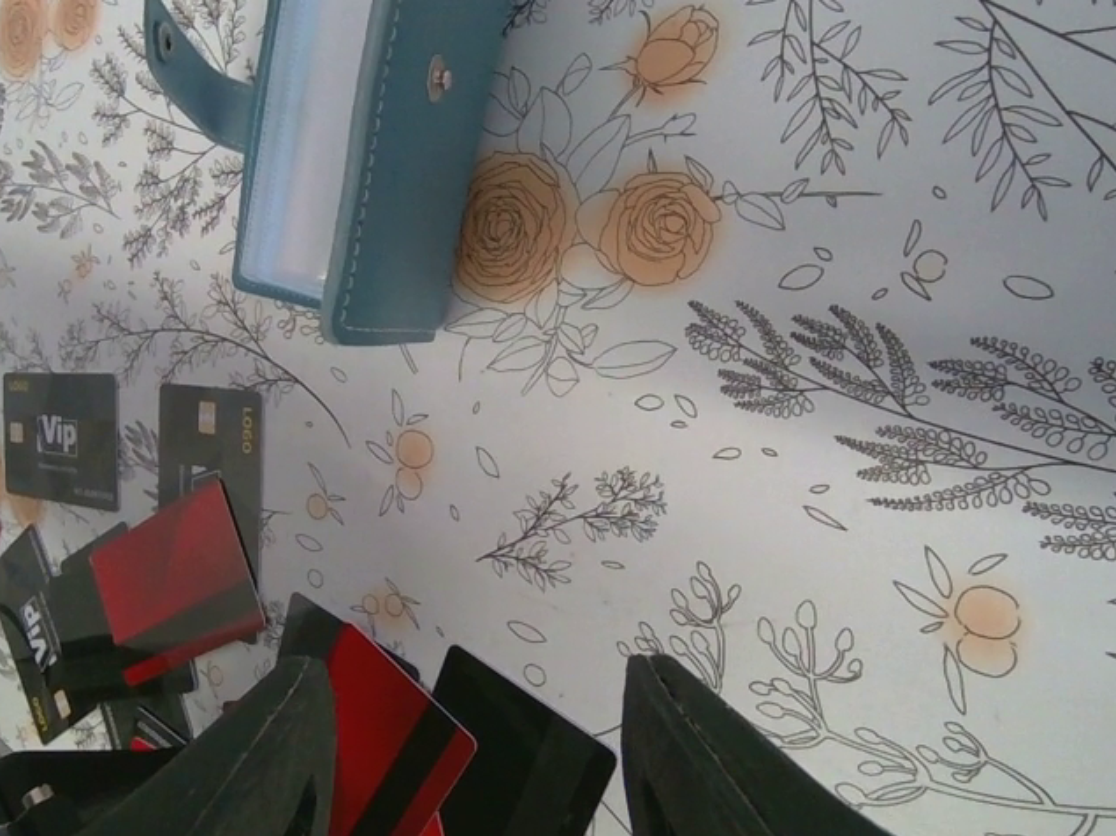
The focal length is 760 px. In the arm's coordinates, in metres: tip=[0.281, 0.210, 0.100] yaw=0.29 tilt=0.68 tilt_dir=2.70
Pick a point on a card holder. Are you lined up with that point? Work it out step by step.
Card holder: at (357, 113)
Going straight down, the gripper lands at: (700, 571)
Error right in the picture: about -0.052 m
Error up in the picture: about 0.098 m
Picture right, in the arm's axes = (cos(yaw), sin(yaw)) = (cos(0.29), sin(0.29)) = (0.958, 0.286)
Picture up, in the arm's axes = (-sin(yaw), cos(yaw)) = (-0.286, 0.958)
Move = error right * picture right + error up * picture up = -0.052 * (0.958, 0.286) + 0.098 * (-0.286, 0.958) = (-0.078, 0.079) m
Target = tip + move = (0.281, 0.210) + (-0.078, 0.079) = (0.203, 0.289) m
Length of the move = sqrt((-0.078)^2 + 0.079^2) = 0.111 m
Lined up (within 0.02 m)? 0.111 >= 0.02, so no
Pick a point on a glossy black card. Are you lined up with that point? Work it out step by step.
Glossy black card: at (57, 404)
Going straight down, the gripper lands at: (700, 571)
Error right in the picture: about -0.264 m
Error up in the picture: about 0.043 m
Picture right, in the arm's axes = (cos(yaw), sin(yaw)) = (cos(0.29), sin(0.29)) = (0.958, 0.286)
Picture up, in the arm's axes = (-sin(yaw), cos(yaw)) = (-0.286, 0.958)
Move = error right * picture right + error up * picture up = -0.264 * (0.958, 0.286) + 0.043 * (-0.286, 0.958) = (-0.265, -0.034) m
Target = tip + move = (0.281, 0.210) + (-0.265, -0.034) = (0.016, 0.176) m
Length of the move = sqrt((-0.265)^2 + (-0.034)^2) = 0.267 m
Lined up (within 0.02 m)? 0.267 >= 0.02, so no
